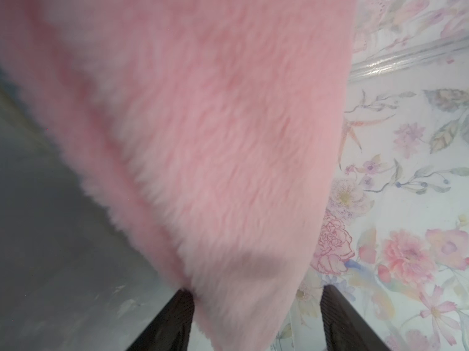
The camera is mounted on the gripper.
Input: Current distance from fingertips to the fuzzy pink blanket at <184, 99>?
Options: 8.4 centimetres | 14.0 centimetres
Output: 8.4 centimetres
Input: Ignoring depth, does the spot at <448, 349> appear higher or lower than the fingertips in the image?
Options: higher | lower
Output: lower
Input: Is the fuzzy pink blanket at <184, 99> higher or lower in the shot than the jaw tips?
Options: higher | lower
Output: higher
